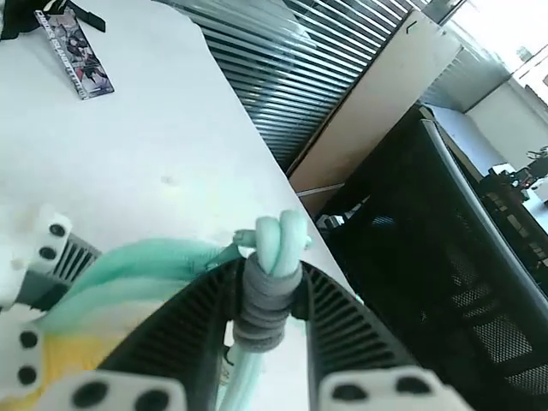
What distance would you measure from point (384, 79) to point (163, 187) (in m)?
0.80

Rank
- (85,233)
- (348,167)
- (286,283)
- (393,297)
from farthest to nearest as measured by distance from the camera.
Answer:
(348,167), (393,297), (85,233), (286,283)

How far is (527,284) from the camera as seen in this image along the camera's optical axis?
44.0 cm

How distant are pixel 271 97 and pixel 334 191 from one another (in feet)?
1.80

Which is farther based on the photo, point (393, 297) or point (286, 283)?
point (393, 297)

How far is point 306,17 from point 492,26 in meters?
0.69

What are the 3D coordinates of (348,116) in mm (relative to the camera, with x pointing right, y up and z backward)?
(189, 254, -1102)

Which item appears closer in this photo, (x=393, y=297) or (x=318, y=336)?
(x=318, y=336)

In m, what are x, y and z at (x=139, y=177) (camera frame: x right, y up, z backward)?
(-0.159, 0.031, -0.429)

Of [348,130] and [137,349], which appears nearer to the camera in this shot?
[137,349]

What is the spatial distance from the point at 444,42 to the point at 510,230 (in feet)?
1.84

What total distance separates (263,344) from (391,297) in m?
0.54

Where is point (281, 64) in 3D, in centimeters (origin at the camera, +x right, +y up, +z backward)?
(-0.3, 36.0, -98.5)

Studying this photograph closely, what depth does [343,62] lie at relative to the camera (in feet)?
3.59

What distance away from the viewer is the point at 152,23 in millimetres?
634

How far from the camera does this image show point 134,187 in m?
0.42

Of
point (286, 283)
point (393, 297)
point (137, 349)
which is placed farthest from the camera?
point (393, 297)

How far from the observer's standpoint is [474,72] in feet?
4.61

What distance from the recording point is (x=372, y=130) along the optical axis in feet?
4.14

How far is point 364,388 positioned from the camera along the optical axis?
0.08 metres

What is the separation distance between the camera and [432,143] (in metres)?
0.51

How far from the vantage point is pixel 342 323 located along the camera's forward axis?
0.10 meters

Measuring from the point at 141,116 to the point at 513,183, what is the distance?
0.97 m
